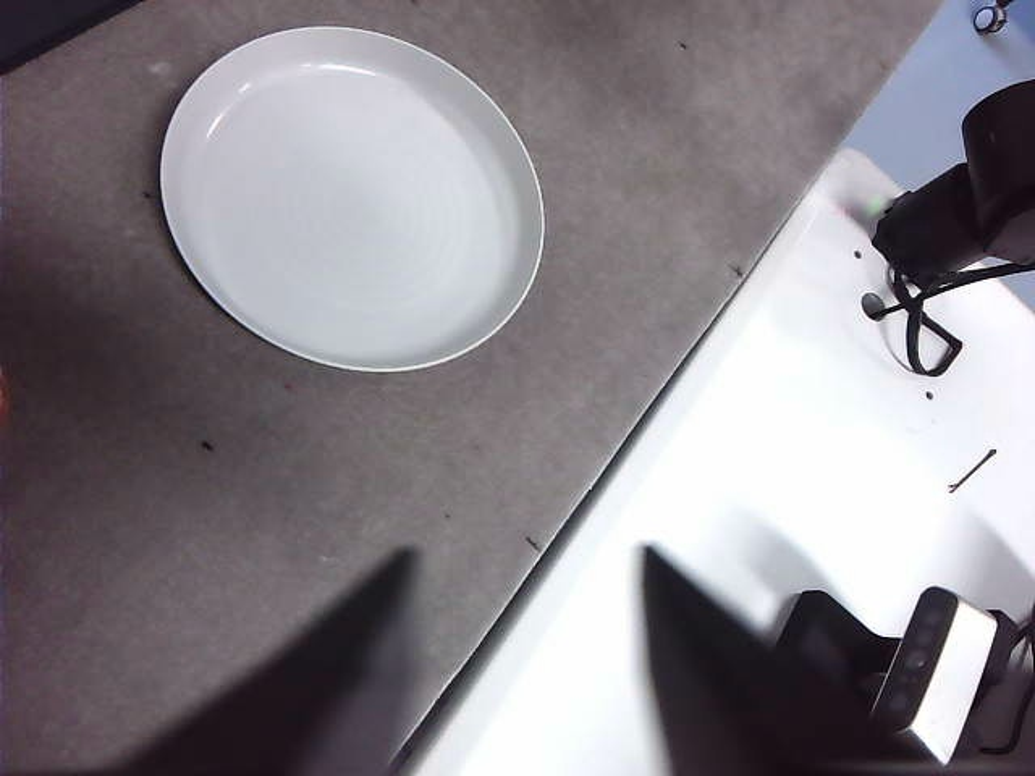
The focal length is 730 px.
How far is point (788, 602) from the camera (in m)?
0.412
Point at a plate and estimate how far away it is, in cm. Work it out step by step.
Pixel: (351, 194)
Opposite edges: (174, 110), (529, 287)
Size in the image = √((529 − 174)² + (287 − 110)²) = 397 px
Actual size ≈ 18.7 cm
Distance = focal length × actual size ÷ size in the image = 730 × 18.7 ÷ 397 = 34.4 cm
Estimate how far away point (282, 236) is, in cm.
35.9
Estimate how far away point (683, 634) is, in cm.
9.3
